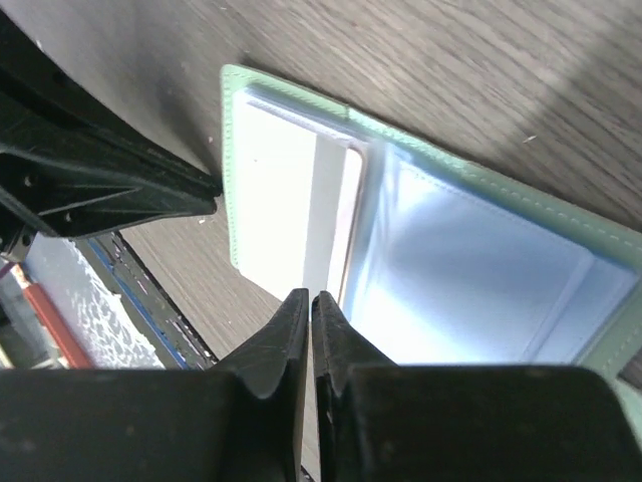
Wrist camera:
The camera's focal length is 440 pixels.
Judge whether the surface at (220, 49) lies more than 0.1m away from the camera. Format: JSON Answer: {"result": true}
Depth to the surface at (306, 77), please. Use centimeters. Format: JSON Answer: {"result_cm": 15.1}
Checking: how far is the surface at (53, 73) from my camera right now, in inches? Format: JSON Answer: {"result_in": 6.9}
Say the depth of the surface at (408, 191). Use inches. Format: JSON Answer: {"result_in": 5.2}
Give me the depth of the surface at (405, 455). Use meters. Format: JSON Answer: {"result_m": 0.030}
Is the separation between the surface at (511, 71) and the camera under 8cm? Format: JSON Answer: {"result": false}
